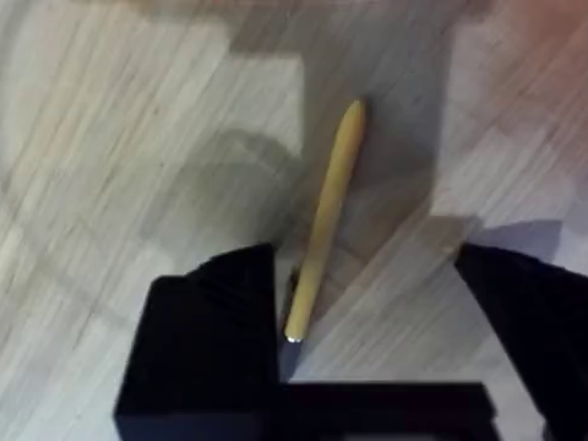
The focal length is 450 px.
What's the depth to the point at column 210, row 135?
approximately 18.8 centimeters
How far away does the point at column 341, row 271 sit from the point where this was shot?
approximately 21.2 centimeters
what is distance of the tan-yellow pen at column 322, row 221 to the camera
approximately 19.6 centimeters
What is the depth value of the point at column 108, row 278?
approximately 20.9 centimeters
